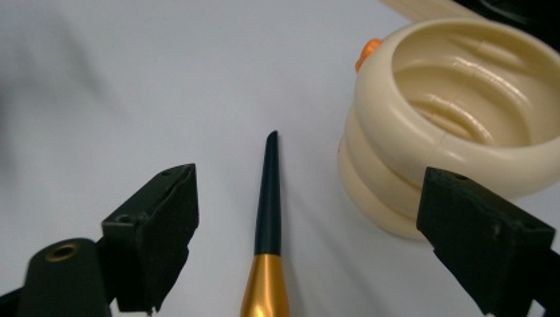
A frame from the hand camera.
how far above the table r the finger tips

around 9.0 centimeters

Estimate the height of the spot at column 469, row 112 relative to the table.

around 3.9 centimeters

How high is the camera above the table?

around 19.2 centimeters

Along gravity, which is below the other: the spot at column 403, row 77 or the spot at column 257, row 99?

the spot at column 257, row 99

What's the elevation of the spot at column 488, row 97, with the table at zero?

around 5.6 centimeters

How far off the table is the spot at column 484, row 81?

around 6.2 centimeters

